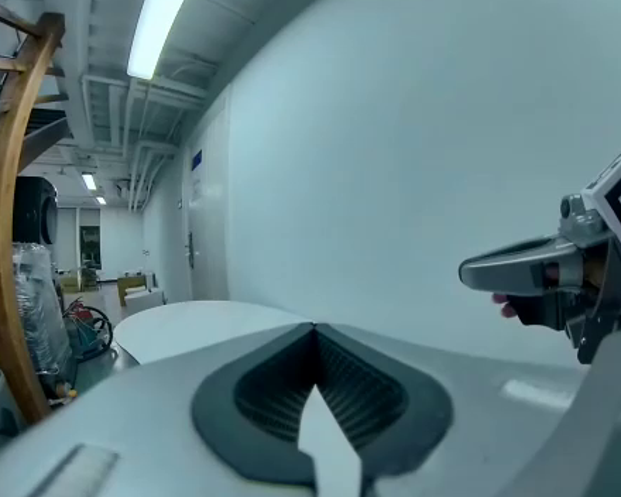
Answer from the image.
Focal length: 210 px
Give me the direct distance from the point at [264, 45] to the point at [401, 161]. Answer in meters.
About 1.073 meters
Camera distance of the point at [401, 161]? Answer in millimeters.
About 500 millimeters
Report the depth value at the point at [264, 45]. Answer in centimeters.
About 85.2 centimeters
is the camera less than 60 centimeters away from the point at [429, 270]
Yes
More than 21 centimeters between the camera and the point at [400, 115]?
Yes
